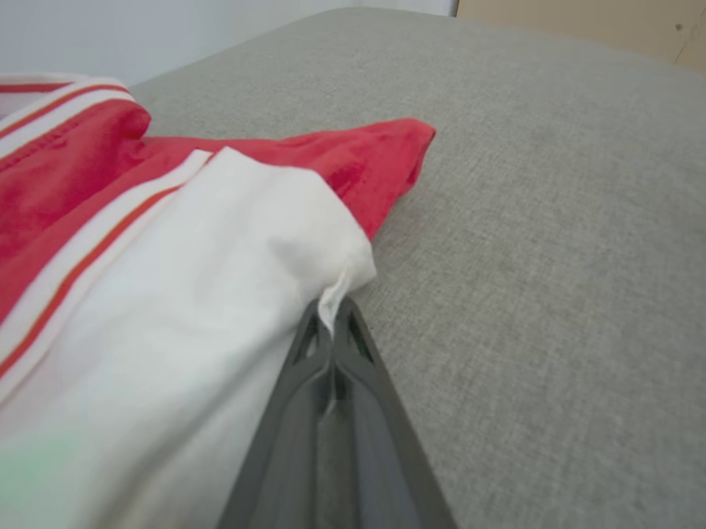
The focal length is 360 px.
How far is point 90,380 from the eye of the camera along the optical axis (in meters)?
0.068

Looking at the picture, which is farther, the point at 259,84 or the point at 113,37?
the point at 113,37

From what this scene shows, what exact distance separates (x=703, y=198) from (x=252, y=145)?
19.9cm

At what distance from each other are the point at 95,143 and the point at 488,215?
15.3cm

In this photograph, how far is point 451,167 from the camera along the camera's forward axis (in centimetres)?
16.3

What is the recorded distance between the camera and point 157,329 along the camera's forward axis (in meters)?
0.077

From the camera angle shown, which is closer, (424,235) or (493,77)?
(424,235)

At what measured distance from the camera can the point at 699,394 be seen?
99 millimetres

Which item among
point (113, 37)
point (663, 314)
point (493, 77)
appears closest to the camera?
point (663, 314)

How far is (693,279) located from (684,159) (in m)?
0.098

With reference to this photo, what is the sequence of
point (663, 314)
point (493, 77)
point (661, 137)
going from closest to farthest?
point (663, 314) < point (661, 137) < point (493, 77)

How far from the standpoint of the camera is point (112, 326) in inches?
2.99

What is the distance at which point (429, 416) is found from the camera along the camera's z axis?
87 millimetres

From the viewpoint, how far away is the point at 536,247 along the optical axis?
0.432 ft

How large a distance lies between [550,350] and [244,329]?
3.29 inches

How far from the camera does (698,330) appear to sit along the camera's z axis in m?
0.115

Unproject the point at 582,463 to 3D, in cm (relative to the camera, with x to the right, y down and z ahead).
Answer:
(5.3, 4.6, 8.3)

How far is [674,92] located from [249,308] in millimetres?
325

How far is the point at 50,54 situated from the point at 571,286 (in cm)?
48.6

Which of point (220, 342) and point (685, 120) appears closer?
point (220, 342)

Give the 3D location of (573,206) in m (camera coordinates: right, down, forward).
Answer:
(0.088, -0.023, 0.151)

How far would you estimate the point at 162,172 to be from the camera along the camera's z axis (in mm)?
128

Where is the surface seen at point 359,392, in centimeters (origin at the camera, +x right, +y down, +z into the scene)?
(0.1, 2.5, 7.0)
